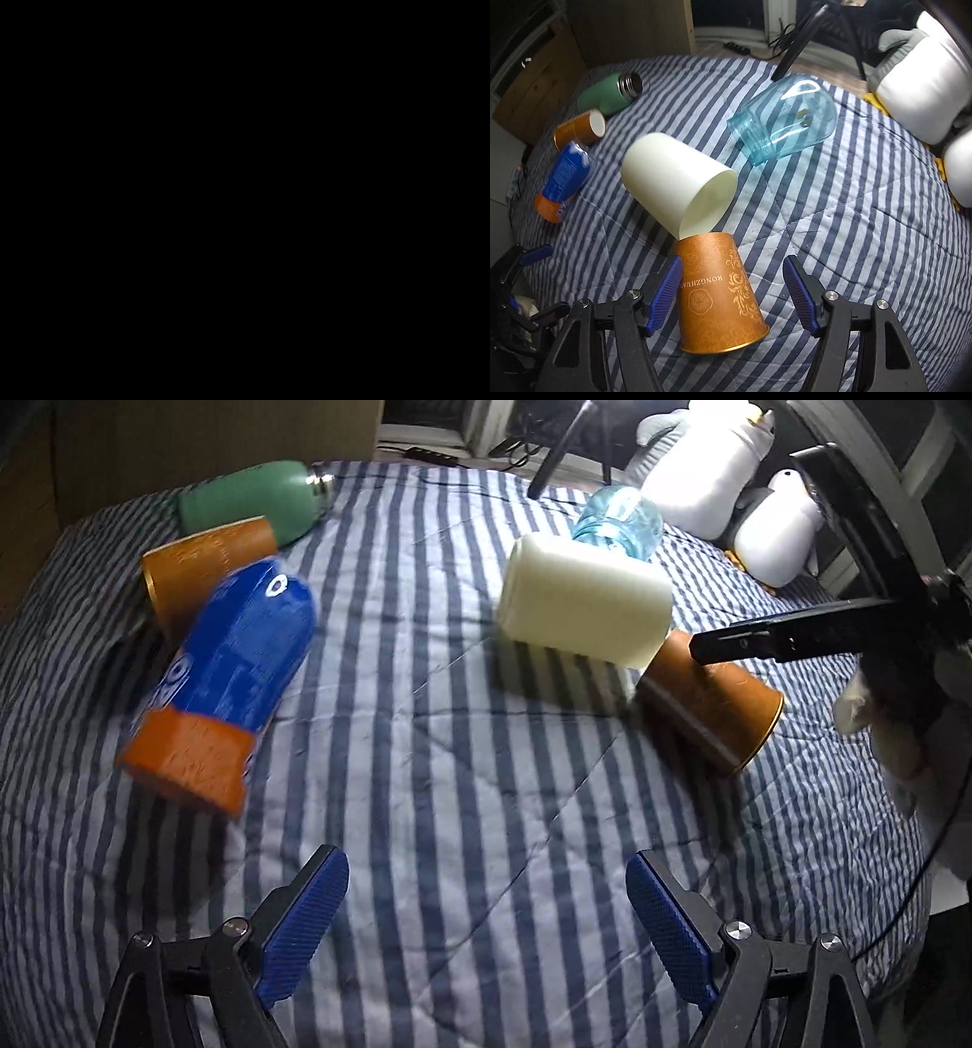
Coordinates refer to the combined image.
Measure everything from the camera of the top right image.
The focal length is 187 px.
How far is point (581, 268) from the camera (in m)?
0.20
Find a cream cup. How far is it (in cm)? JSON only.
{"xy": [676, 181], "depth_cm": 12.7}
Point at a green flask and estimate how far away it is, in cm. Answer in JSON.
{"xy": [610, 93], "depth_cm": 21.7}
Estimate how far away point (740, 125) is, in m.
0.16
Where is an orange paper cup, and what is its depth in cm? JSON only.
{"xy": [718, 293], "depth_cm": 11.5}
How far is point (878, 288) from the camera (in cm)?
14.4
